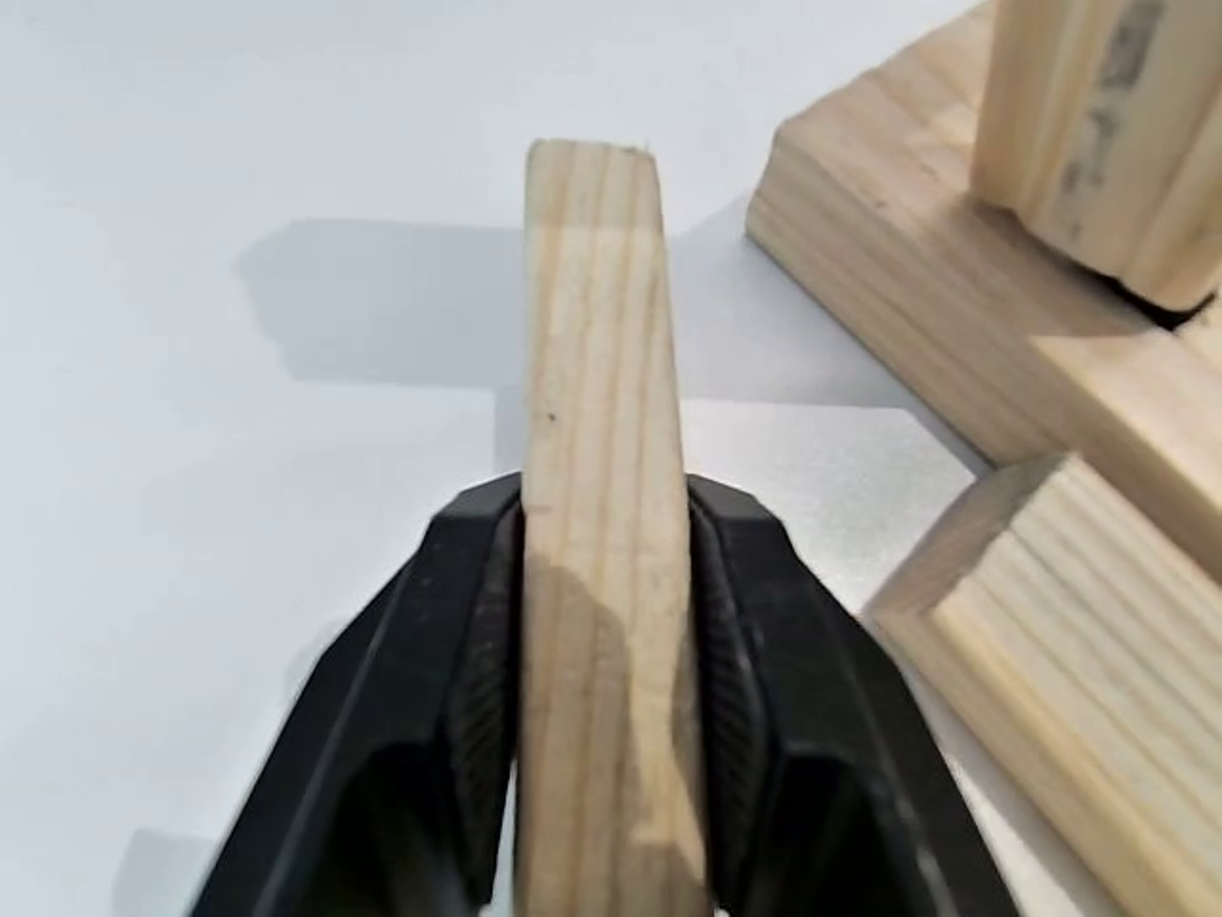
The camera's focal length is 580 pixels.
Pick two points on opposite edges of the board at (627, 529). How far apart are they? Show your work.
True span ≈ 2.1 cm
Edges: (526, 529), (686, 529)
Span in the image = 686 − 526 = 160 px
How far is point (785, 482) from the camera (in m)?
0.109
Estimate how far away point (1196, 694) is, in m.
0.076
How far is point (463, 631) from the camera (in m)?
0.057
